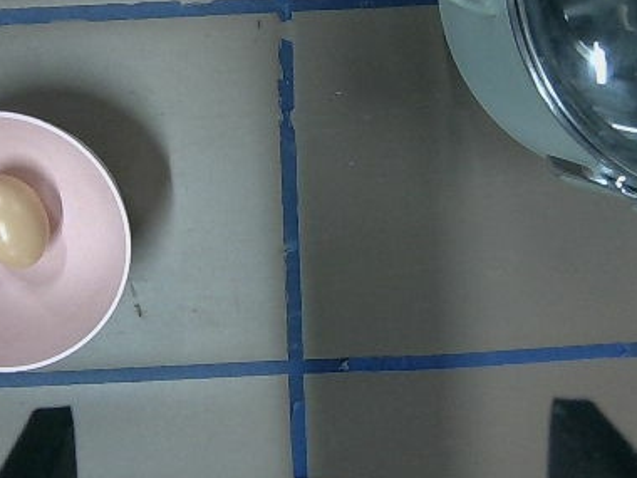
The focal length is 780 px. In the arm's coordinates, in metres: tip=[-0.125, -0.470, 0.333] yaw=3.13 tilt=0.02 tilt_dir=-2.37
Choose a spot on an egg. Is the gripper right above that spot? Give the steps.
Egg: at (12, 230)
Spot straight below the gripper: (263, 182)
Gap right in the image: about -0.151 m
Gap up in the image: about -0.020 m
Image right, in the arm's axes = (cos(yaw), sin(yaw)) = (cos(3.13), sin(3.13)) = (-1.000, 0.012)
Image up, in the arm's axes = (-sin(yaw), cos(yaw)) = (-0.012, -1.000)
Move = gap right * image right + gap up * image up = -0.151 * (-1.000, 0.012) + (-0.020) * (-0.012, -1.000) = (0.151, 0.018) m
Target = tip + move = (-0.125, -0.470) + (0.151, 0.018) = (0.026, -0.452) m
Distance to move = sqrt(0.151^2 + 0.018^2) = 0.152 m
Lined up (within 0.02 m)? 0.152 >= 0.02, so no
